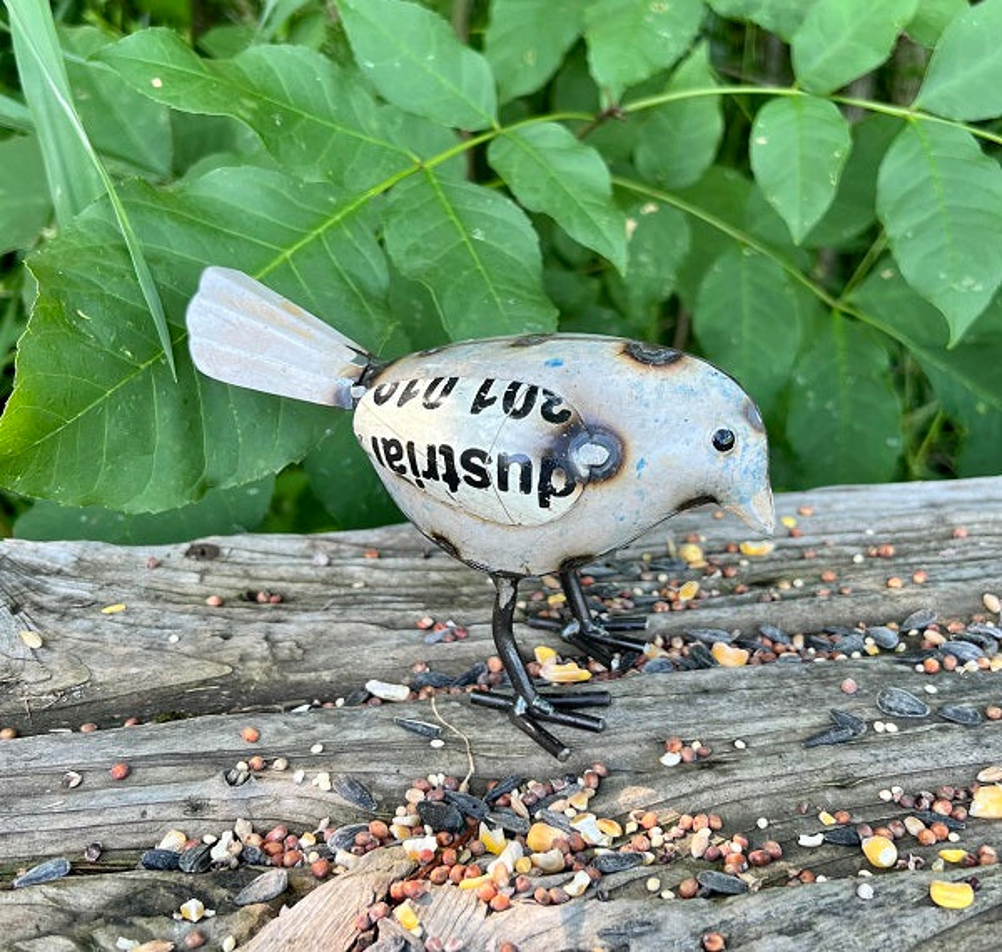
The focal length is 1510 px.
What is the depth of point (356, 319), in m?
0.430
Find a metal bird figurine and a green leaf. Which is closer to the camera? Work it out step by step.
Metal bird figurine: pixel (513, 448), depth ≈ 37.5 cm
Green leaf: pixel (269, 104), depth ≈ 41.9 cm
Depths: 37.5 < 41.9
Closer to the camera: metal bird figurine
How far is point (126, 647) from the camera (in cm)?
44.4
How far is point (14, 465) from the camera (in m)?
0.387
